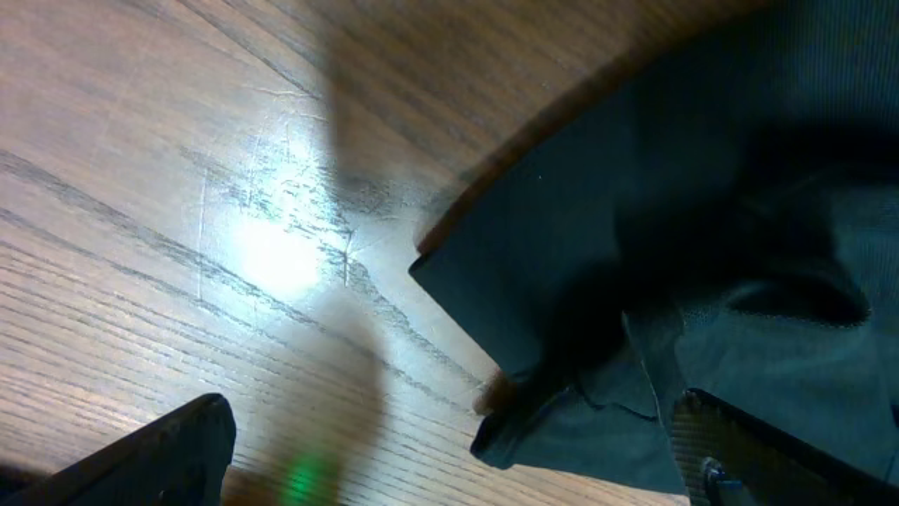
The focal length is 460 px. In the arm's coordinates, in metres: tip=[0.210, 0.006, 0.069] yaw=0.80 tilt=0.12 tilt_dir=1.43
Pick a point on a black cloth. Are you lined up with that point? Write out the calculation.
Black cloth: at (669, 262)
Spot straight below the gripper: (428, 259)
Error right in the image ≈ 0.093 m
Error up in the image ≈ -0.001 m
Image right, in the arm's axes = (cos(yaw), sin(yaw)) = (cos(0.80), sin(0.80)) = (0.697, 0.717)
Image up, in the arm's axes = (-sin(yaw), cos(yaw)) = (-0.717, 0.697)
Move = error right × image right + error up × image up = 0.093 × (0.697, 0.717) + (-0.001) × (-0.717, 0.697) = (0.066, 0.066) m
New position = tip + move = (0.210, 0.006) + (0.066, 0.066) = (0.276, 0.072) m
Distance to move = √(0.066² + 0.066²) = 0.093 m
Lined up (within 0.02 m)? 0.093 ≥ 0.02, so no
